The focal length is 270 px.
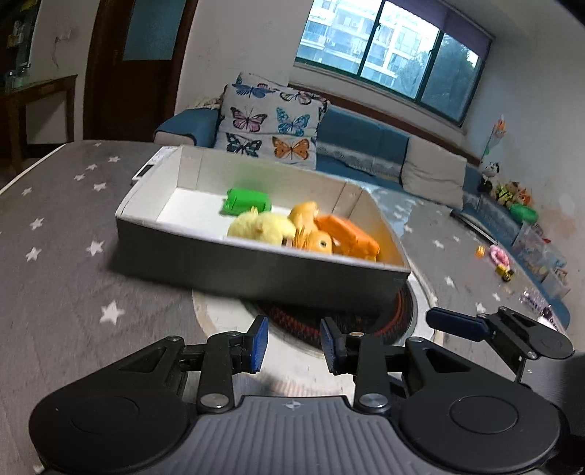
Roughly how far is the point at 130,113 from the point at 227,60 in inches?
38.98

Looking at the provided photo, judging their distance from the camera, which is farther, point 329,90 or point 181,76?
point 329,90

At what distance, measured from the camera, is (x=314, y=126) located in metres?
1.581

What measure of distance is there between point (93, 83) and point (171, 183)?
7.415ft

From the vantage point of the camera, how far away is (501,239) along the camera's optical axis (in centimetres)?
171.0

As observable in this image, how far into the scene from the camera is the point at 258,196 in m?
0.362

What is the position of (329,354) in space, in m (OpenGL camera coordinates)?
(0.015, -0.042, -0.111)

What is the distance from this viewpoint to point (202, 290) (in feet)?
0.838

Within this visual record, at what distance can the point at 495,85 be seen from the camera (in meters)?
1.895

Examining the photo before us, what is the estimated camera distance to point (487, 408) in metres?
0.047

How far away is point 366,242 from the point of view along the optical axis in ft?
0.923

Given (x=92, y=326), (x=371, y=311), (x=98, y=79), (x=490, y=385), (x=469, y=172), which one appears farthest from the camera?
(x=469, y=172)

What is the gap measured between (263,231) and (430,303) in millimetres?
251

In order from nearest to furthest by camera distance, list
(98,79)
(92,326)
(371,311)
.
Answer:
(92,326)
(371,311)
(98,79)

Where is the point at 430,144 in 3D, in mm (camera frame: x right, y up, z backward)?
(1079, 894, -1833)

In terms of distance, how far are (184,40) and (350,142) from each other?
1.485 metres

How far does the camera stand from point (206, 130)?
4.185ft

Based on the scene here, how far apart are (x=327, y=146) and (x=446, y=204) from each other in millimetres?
1061

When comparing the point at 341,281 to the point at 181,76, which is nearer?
the point at 341,281

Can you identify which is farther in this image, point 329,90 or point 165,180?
point 329,90

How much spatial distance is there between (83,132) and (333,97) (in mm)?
2218

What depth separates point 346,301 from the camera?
0.277 m

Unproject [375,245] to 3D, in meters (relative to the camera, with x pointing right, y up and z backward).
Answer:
(0.089, 0.012, -0.290)
